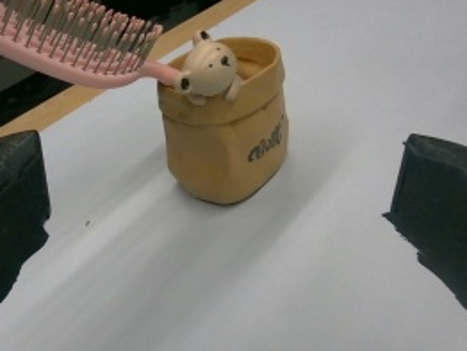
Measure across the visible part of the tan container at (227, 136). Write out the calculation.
Real size ≈ 7.5 cm
Edge pixels: (165, 128), (286, 114)
Size in pixels = √((286 - 165)² + (128 - 114)²) = 122 px
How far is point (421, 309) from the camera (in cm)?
17.4
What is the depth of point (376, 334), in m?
0.17
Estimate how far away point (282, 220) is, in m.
0.23
